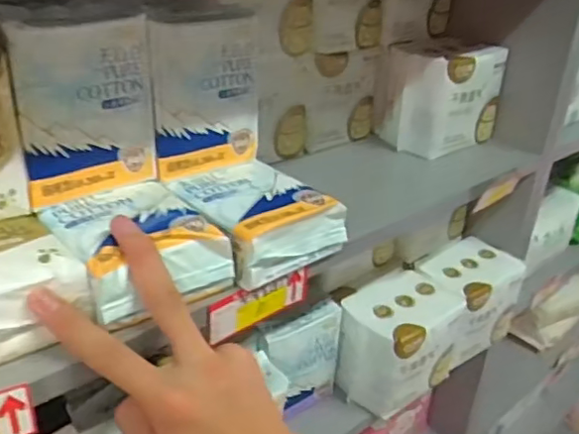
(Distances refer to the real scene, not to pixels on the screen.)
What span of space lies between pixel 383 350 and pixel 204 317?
0.246 metres

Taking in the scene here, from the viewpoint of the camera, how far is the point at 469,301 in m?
0.652

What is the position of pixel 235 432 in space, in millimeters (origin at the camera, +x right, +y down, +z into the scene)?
(-31, 124, 339)

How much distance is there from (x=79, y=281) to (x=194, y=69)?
18.0 cm

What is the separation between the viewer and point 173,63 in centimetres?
41.9

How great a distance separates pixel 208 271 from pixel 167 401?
87 millimetres

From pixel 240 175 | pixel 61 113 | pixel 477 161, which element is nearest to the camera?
pixel 61 113

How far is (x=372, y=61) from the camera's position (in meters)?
0.638

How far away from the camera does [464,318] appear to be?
2.181 ft

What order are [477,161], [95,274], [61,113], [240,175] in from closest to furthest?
[95,274], [61,113], [240,175], [477,161]

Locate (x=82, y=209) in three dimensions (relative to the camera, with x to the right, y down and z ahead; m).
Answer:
(-0.136, -0.005, 0.389)

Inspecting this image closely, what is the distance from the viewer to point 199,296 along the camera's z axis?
15.13 inches

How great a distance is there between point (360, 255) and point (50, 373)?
38.9cm

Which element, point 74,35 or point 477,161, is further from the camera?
point 477,161

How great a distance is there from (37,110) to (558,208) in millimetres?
800

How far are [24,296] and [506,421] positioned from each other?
1.110m

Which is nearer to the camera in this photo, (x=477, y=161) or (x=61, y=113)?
(x=61, y=113)

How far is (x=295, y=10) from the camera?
0.543 meters

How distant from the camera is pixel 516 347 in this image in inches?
44.01

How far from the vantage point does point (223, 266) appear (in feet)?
1.253

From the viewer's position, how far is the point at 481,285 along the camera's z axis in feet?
2.198

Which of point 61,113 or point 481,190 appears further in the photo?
point 481,190

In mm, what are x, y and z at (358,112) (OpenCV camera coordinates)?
(77, -117, 659)
